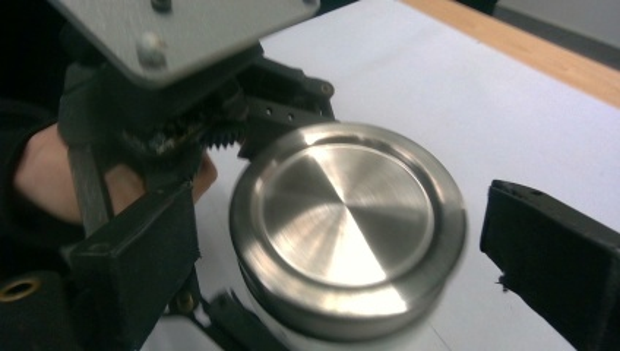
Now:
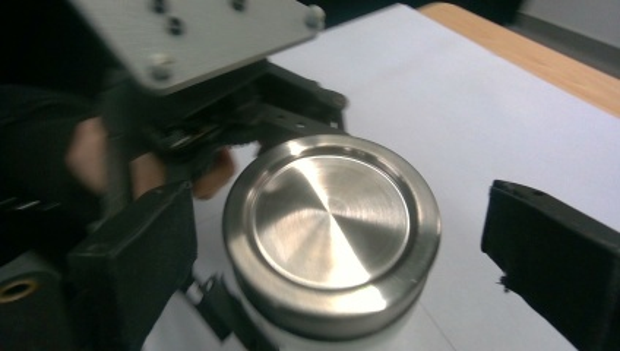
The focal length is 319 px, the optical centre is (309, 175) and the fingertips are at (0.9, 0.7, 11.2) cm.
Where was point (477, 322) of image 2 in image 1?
[478, 328]
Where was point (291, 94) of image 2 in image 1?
[275, 85]
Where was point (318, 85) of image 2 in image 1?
[303, 74]
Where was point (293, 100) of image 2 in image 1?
[277, 91]
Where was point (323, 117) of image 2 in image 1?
[311, 108]
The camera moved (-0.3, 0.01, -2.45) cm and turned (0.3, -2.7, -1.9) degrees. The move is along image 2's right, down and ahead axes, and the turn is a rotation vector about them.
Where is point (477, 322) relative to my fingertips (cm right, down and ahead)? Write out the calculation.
Match in image 1: (478, 328)
Lens distortion: small
Corrected for the turn = (478, 328) rotated by (-0.3, 2.7, 1.9) degrees = (493, 340)
Parallax in y = 340 − 322 = 18 px
Pixels from centre = 340 − 175 = 165 px
Depth = (focal length × move down − pixels from centre × move ahead) ÷ parallax = (319 × 0.01 − 165 × (-2.45)) ÷ 18 = (3.19 − (-404.25)) ÷ 18 = 407.44 ÷ 18 = 22.6 cm
Right of the camera ≈ 12.0 cm
Down from the camera ≈ 10.6 cm
Offset = (right, down, depth) − fingertips = (12.0, 10.6, 22.6) − (0.9, 0.7, 11.2) = (11.1, 9.9, 11.4) cm
Between the fingers? no
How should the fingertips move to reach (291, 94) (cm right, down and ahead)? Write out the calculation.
Match in image 1: (275, 85)
Lens distortion: small
Corrected for the turn = (275, 85) rotated by (-0.3, 2.7, 1.9) degrees = (293, 86)
Parallax in y = 86 − 94 = -8 px, too small to triangulate
Depth ≈ 15.7 cm
Right of the camera = (x − centre x) × depth ÷ focal length = (291 − 309) × 15.7 ÷ 319 = -0.9 cm
Down from the camera = (y − centre y) × depth ÷ focal length = (94 − 175) × 15.7 ÷ 319 = -4.0 cm
Offset = (right, down, depth) − fingertips = (-0.9, -4.0, 15.7) − (0.9, 0.7, 11.2) = (-1.8, -4.7, 4.5) cm
Between the fingers? no
